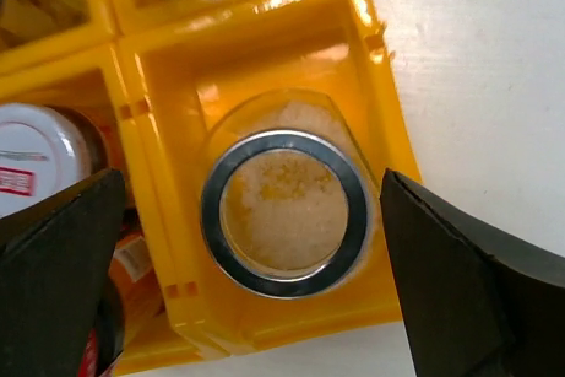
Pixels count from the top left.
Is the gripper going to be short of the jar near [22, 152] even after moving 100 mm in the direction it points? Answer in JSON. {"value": false}
